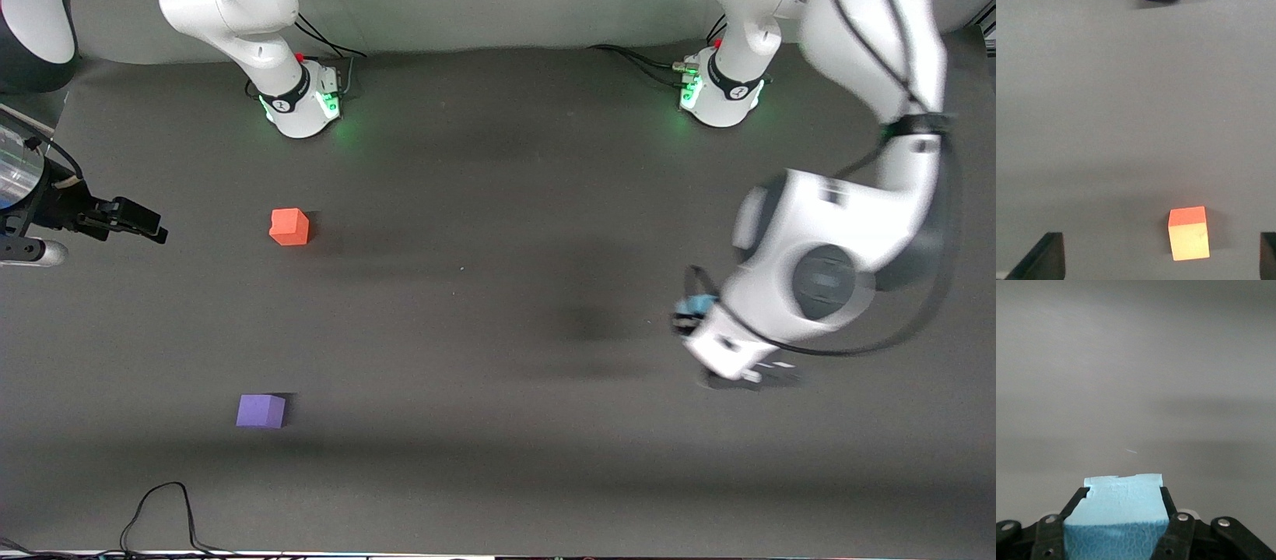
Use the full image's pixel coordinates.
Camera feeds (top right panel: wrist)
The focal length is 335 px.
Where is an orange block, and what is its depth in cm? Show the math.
Pixel: (1189, 234)
Edge pixels: (1185, 208), (1191, 259)
Size in pixels = √((1191 - 1185)² + (259 - 208)²) = 51 px
Physical size ≈ 8.3 cm
Depth = focal length · physical size / size in pixels = 335 · 8.3 / 51 = 54.5 cm
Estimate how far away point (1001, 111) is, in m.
0.566
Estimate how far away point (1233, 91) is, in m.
0.542
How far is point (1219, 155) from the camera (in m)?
0.564
